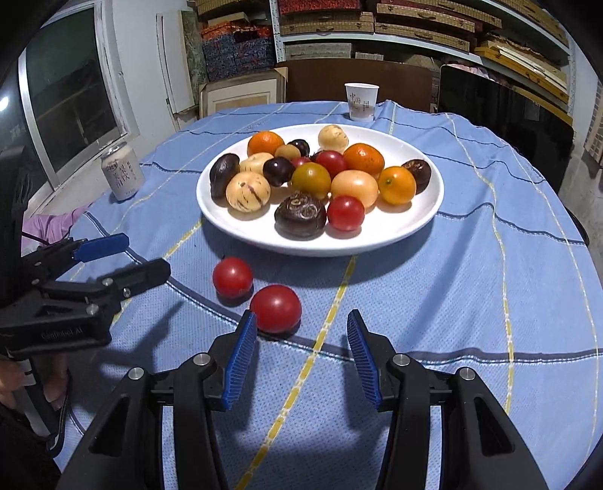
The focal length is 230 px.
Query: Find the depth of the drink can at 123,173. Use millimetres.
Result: 268
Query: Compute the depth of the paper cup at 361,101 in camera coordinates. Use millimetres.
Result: 389
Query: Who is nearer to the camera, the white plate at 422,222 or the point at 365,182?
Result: white plate at 422,222
